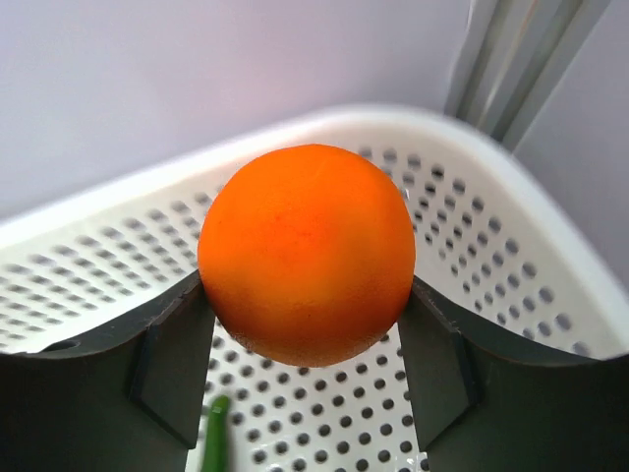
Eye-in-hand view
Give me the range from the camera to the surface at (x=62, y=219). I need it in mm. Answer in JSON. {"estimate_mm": 167}
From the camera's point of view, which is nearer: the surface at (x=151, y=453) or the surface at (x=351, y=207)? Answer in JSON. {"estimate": "surface at (x=151, y=453)"}
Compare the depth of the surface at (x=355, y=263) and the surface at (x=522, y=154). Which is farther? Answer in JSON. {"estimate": "surface at (x=522, y=154)"}
